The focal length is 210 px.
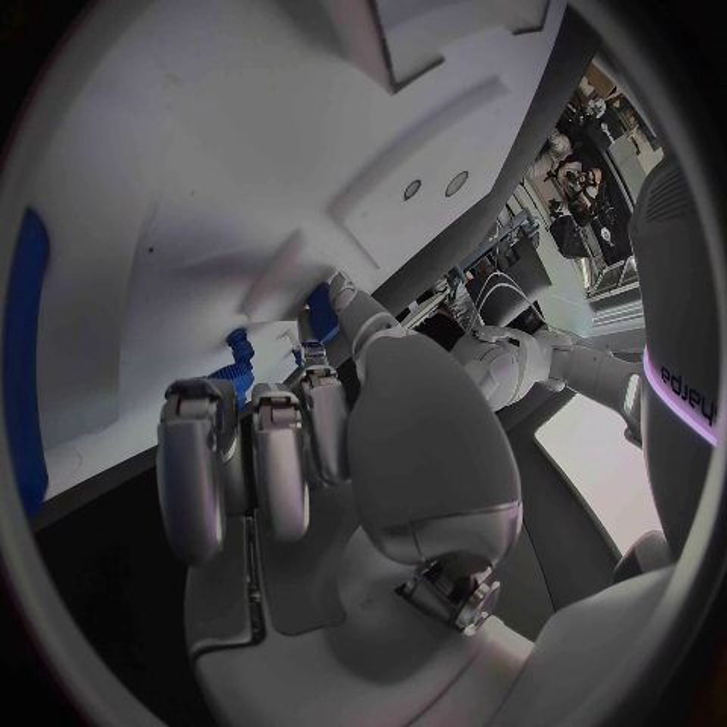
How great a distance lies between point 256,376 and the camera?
216 mm

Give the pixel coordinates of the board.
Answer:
(182,182)

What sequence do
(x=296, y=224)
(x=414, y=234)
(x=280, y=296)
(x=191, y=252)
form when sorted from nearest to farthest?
(x=191, y=252), (x=296, y=224), (x=280, y=296), (x=414, y=234)

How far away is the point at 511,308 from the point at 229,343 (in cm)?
146.3

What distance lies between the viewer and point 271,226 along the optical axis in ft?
0.246

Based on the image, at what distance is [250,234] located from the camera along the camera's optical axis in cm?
7.0

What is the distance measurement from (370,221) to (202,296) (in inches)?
3.68

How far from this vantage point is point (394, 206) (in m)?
0.108

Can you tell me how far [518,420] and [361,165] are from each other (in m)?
3.129

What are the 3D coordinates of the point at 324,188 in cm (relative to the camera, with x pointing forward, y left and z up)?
(7.6, 1.4, 6.1)

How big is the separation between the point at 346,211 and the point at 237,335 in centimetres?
8.9

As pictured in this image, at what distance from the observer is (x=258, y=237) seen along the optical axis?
7.4 cm

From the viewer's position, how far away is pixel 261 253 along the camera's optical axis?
0.273ft

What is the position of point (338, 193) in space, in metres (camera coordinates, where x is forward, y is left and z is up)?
(0.083, 0.009, 0.064)

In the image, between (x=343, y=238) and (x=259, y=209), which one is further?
(x=343, y=238)

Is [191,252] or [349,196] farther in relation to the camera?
[349,196]

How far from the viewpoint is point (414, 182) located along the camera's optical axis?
97 millimetres

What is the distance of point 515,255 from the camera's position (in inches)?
42.75
